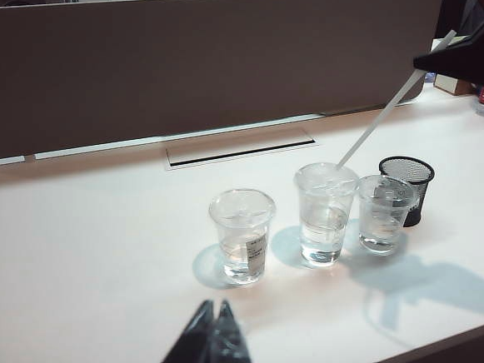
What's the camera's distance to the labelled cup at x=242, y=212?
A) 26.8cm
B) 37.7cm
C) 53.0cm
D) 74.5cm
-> C) 53.0cm
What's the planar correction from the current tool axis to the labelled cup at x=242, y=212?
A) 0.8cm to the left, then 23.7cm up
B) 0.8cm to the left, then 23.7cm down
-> B) 0.8cm to the left, then 23.7cm down
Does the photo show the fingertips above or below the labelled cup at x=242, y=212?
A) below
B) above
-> A) below
